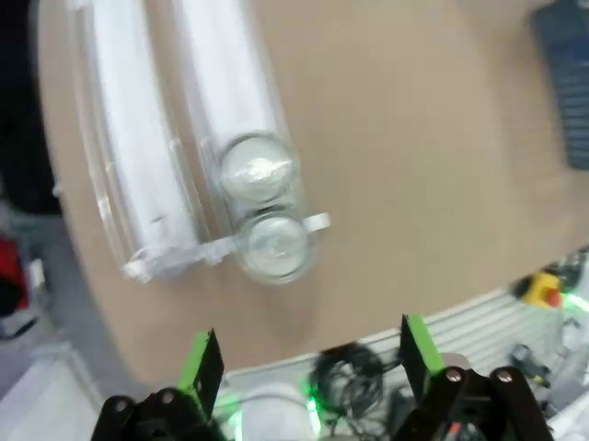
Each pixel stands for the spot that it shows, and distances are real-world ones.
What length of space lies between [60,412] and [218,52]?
159.1 centimetres

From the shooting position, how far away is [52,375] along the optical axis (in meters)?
1.161

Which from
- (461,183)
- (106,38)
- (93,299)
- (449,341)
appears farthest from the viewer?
(93,299)

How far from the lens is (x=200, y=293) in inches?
15.23

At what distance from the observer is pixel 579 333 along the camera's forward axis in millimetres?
625

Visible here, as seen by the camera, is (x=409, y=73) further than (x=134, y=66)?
Yes

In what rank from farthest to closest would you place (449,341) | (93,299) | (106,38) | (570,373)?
(93,299)
(570,373)
(449,341)
(106,38)

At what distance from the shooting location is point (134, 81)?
1.043ft

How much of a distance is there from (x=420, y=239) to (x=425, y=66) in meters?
0.227

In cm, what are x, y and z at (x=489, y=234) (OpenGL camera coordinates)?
(27.2, 0.5, -43.0)

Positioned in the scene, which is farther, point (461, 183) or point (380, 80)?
point (461, 183)

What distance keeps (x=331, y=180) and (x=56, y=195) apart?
2.644ft

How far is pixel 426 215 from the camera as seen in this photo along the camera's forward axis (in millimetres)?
409

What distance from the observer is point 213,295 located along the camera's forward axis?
39.0 centimetres

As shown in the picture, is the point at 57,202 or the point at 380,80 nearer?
the point at 380,80

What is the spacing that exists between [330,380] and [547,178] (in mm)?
512

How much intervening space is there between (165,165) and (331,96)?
205mm

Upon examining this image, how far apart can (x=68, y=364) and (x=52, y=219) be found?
71.3cm

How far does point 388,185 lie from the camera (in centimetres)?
39.3

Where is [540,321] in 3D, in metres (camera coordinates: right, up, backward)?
(0.596, -0.207, -0.662)

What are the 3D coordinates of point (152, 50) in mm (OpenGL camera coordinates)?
(-171, 217, -314)

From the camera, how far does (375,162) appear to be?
0.385 metres

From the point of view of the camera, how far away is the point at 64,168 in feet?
1.073
